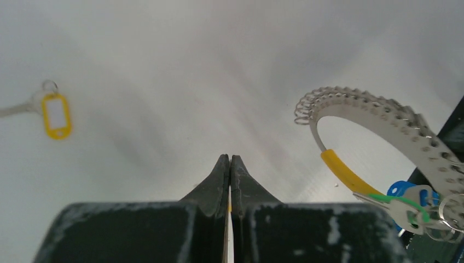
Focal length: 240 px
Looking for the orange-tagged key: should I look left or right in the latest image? left
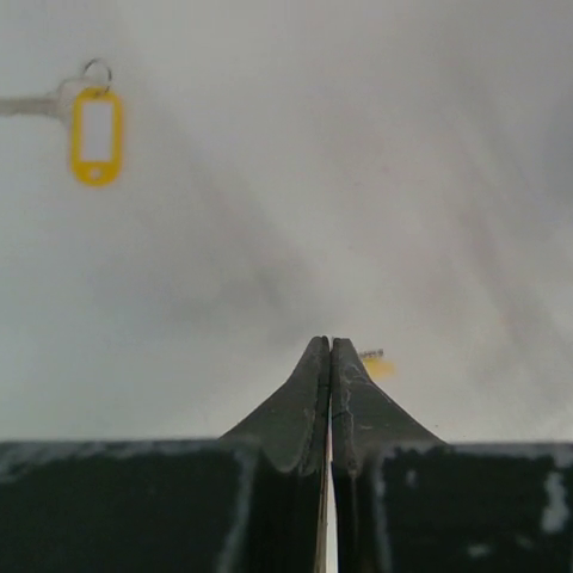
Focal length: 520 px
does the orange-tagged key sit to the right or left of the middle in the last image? left
